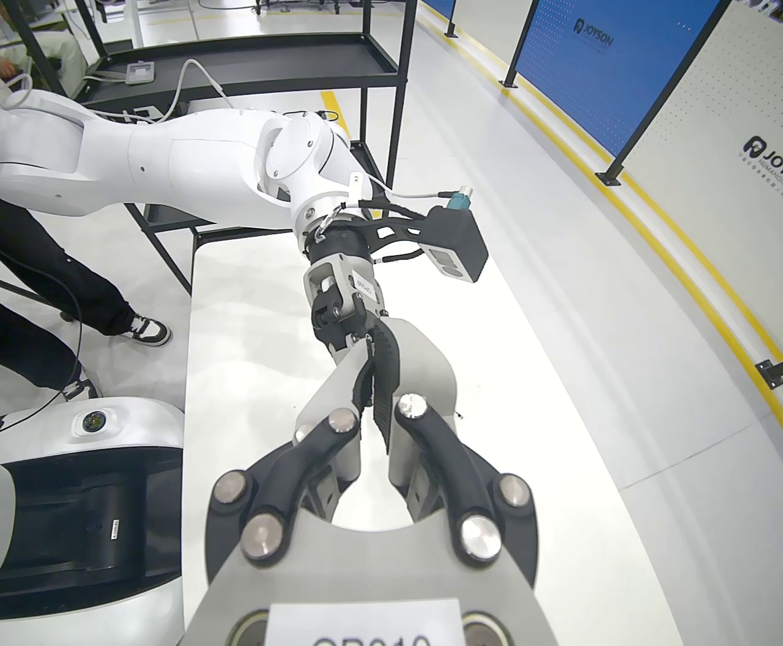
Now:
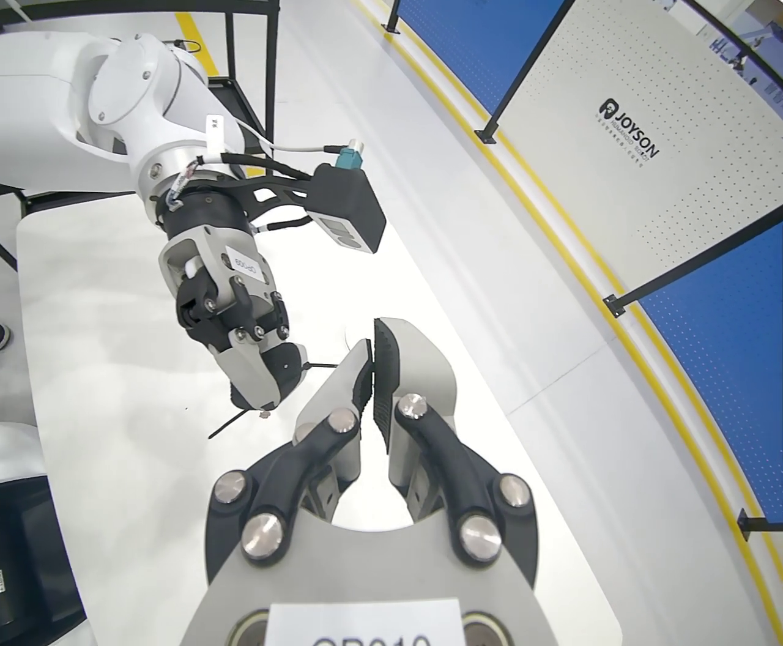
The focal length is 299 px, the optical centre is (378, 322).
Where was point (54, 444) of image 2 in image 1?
[195, 417]
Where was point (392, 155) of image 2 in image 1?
[501, 201]
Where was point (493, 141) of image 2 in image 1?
[617, 182]
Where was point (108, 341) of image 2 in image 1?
[248, 344]
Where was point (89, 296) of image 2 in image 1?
[240, 307]
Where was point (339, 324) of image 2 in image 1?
hidden
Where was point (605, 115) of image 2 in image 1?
[751, 153]
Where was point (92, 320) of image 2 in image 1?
[239, 326]
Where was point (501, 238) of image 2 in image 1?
[623, 287]
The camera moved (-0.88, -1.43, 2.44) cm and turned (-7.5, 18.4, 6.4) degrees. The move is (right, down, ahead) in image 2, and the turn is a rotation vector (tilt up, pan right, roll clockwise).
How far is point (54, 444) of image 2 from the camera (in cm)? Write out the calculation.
Match in image 1: (195, 417)
Lens distortion: too large to triangulate
Depth by eye ≈ 31.0 cm
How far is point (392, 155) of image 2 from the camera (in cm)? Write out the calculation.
Match in image 1: (501, 201)
Lens distortion: small
Corrected for the turn = (501, 201) rotated by (7.5, -18.4, -6.4) degrees = (387, 155)
Parallax in x = 387 − 392 = -5 px, too small to triangulate
Depth by eye ≈ 163.1 cm
